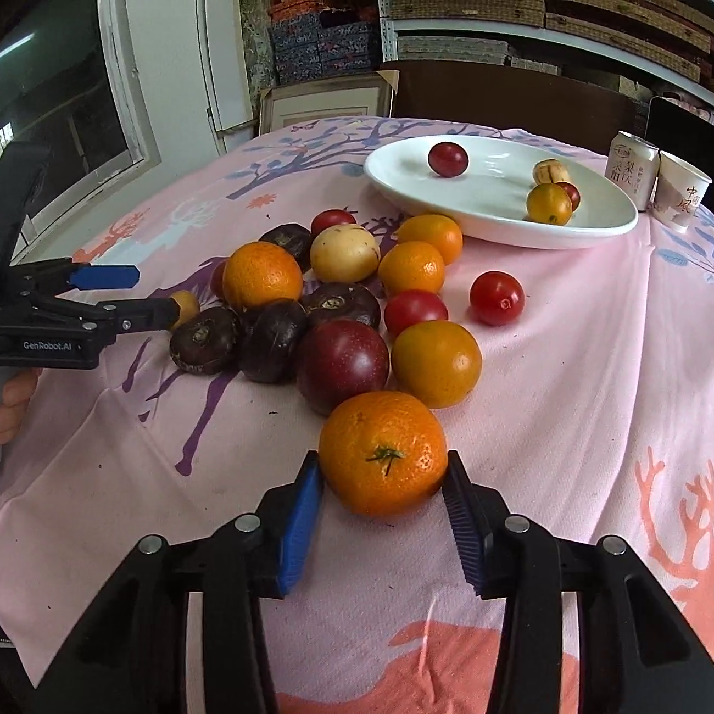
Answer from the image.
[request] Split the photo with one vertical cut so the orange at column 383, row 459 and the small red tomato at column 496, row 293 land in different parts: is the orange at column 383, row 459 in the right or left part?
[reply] left
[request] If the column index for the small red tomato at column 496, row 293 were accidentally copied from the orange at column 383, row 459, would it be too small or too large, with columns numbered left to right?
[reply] too small
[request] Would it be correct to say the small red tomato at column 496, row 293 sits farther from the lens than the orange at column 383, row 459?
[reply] yes
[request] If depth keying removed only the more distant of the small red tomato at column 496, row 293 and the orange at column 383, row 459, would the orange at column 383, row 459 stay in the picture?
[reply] yes
